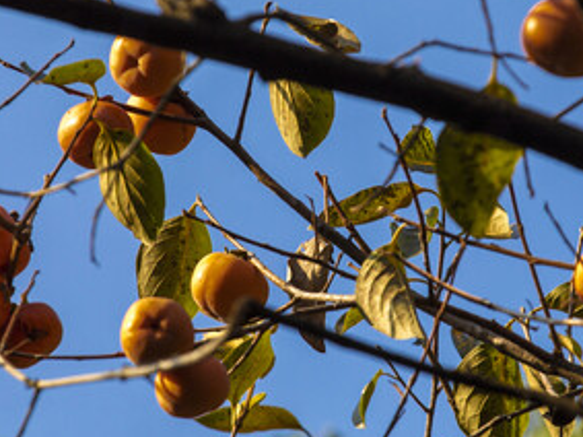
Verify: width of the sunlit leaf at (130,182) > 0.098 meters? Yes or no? No.
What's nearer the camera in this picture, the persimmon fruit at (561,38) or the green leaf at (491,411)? persimmon fruit
